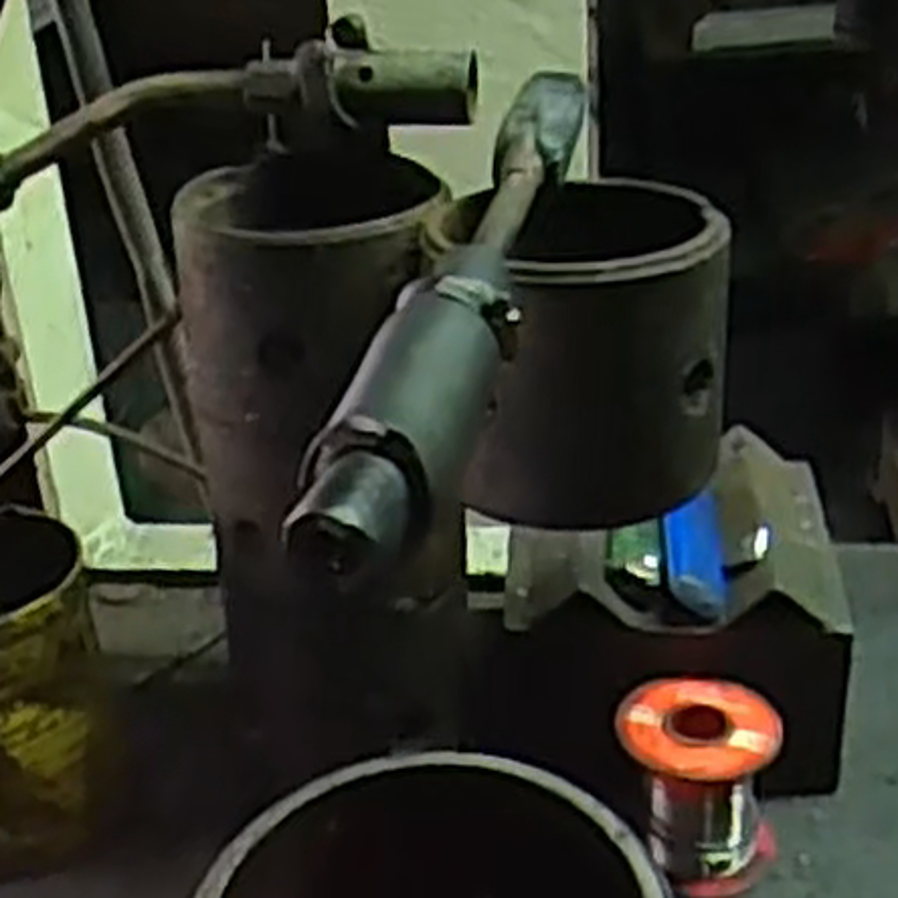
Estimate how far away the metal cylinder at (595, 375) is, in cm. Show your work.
Edge pixels: (602, 178), (600, 528)
Real size across the line of sight: about 10.3 cm
Size in pixels = sqrt((602 - 600)^2 + (528 - 178)^2) = 350 px
Focal length: about 1440 px
Distance from the camera = focal length * real size / size in pixels = 1440 * 10.3 / 350 = 42.4 cm
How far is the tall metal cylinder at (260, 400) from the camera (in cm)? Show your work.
Edge pixels: (308, 152), (349, 760)
Real size across the line of sight: about 21.3 cm
Size in pixels = sqrt((349 - 308)^2 + (760 - 152)^2) = 609 px
Distance from the camera = focal length * real size / size in pixels = 1440 * 21.3 / 609 = 50.4 cm
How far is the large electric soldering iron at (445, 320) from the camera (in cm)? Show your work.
Edge pixels: (584, 82), (303, 561)
Real size across the line of sight: about 14.2 cm
Size in pixels = sqrt((584 - 303)^2 + (561 - 82)^2) = 555 px
Distance from the camera = focal length * real size / size in pixels = 1440 * 14.2 / 555 = 36.8 cm
